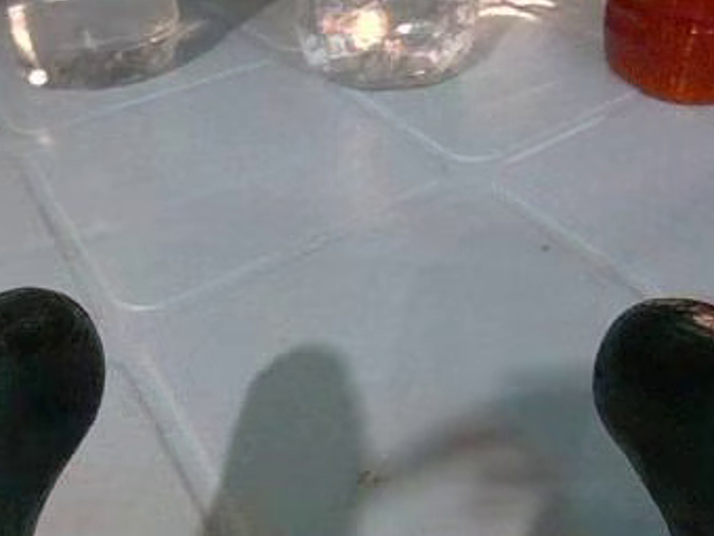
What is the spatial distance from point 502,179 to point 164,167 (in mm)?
98

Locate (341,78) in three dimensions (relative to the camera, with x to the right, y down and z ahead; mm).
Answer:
(-6, -64, 293)

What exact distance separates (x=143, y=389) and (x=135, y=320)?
24 mm

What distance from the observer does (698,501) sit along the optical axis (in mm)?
84

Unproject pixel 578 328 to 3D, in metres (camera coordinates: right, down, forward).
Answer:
(0.046, 0.013, 0.184)

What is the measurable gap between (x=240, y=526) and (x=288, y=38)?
23.7cm

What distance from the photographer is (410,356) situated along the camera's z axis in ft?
0.581

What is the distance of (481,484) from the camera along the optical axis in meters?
0.149

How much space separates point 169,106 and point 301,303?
0.126m

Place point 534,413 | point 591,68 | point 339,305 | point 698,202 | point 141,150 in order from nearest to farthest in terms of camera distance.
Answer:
point 534,413
point 339,305
point 698,202
point 141,150
point 591,68

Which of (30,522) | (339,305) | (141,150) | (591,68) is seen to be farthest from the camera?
(591,68)

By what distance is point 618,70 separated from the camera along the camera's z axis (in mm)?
291

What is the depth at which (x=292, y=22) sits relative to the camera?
0.354m

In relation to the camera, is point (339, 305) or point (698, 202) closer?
point (339, 305)

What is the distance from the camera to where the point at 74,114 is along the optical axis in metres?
0.285

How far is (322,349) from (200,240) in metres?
0.055

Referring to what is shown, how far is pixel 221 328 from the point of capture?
18.5 centimetres

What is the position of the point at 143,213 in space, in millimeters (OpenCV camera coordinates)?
(-58, -15, 228)

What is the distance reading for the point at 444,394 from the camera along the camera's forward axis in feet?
0.551

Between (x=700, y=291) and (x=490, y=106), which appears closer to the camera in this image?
(x=700, y=291)

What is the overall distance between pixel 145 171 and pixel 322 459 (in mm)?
127

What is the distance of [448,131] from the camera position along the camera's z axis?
26.5 centimetres

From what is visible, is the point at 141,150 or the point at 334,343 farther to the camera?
the point at 141,150
